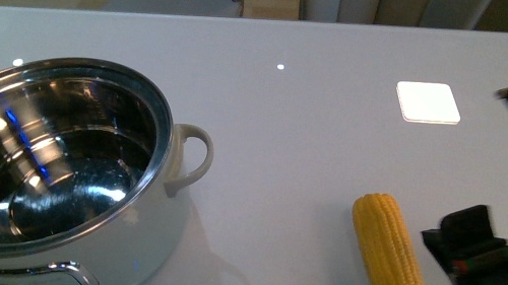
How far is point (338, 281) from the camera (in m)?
0.432
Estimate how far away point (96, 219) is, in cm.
31.3
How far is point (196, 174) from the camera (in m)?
0.359
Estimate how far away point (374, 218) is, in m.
0.420
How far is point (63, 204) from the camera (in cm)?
41.9
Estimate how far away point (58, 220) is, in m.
0.409
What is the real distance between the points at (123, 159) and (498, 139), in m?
0.372
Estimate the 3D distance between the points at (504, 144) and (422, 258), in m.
0.080
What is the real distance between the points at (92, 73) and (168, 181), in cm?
15.6
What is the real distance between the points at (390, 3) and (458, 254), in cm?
105.0
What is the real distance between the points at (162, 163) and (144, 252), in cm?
8.4
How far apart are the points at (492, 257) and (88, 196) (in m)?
0.371
